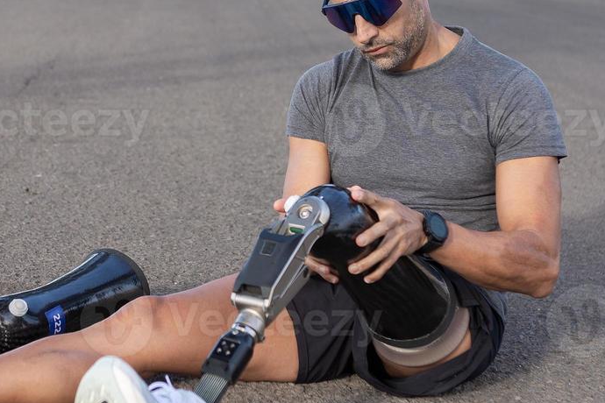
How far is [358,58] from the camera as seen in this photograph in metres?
3.23

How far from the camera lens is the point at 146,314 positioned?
119 inches

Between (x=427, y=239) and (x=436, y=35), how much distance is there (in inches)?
25.1

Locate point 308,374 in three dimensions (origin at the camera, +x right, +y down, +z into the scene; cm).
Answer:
(1, 45, 320)

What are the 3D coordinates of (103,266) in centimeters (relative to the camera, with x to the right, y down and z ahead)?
(-57, 19, 344)

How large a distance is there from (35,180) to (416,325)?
3283mm

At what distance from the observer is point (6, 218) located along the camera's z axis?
5.04m

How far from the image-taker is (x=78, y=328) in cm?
334

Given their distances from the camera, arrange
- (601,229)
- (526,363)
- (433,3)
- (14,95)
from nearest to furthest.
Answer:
(526,363) < (601,229) < (14,95) < (433,3)

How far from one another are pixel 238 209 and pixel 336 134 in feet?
7.18

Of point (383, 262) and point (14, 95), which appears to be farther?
point (14, 95)

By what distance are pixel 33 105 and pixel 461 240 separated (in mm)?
5768

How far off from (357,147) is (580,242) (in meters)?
2.17

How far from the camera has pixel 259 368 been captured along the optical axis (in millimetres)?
3147

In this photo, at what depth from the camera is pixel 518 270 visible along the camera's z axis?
9.55 feet

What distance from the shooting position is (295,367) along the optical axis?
3.18m

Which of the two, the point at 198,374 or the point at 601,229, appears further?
the point at 601,229

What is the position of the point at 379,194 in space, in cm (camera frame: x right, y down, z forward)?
(19, -2, 311)

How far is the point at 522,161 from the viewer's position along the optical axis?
2.98 m

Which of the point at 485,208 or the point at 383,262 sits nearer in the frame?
the point at 383,262

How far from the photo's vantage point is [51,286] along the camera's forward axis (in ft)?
11.0

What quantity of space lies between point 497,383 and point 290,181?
0.82 metres

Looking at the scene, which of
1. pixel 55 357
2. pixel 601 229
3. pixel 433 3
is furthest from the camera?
pixel 433 3
